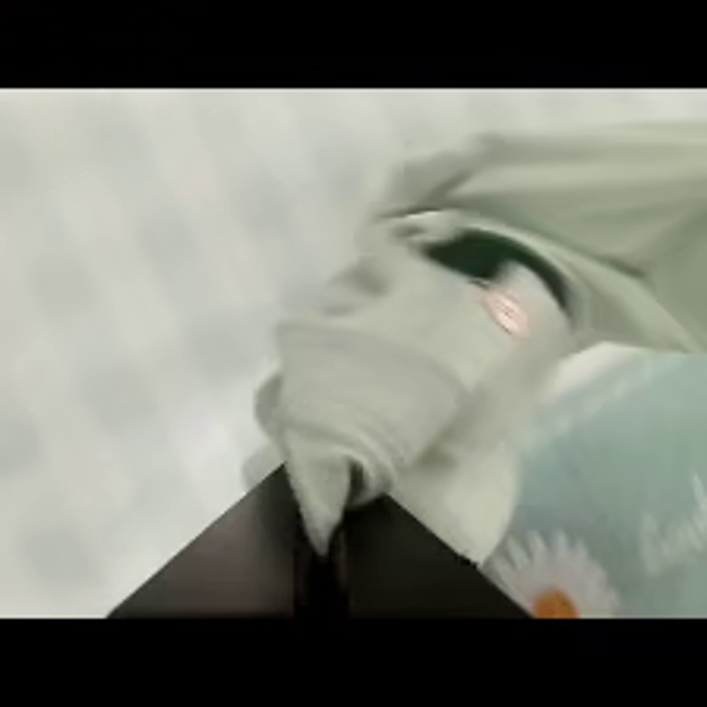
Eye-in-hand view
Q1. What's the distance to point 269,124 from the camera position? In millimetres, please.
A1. Around 562 millimetres.

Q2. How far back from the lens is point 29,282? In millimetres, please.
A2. Around 490 millimetres.

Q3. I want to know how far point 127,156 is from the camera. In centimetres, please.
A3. Around 52.1 centimetres.

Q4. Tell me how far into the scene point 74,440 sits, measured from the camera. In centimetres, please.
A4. Around 48.6 centimetres.

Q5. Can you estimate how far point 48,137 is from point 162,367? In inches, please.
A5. Around 6.7 inches.

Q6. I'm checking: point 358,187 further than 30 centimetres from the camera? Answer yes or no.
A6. Yes.

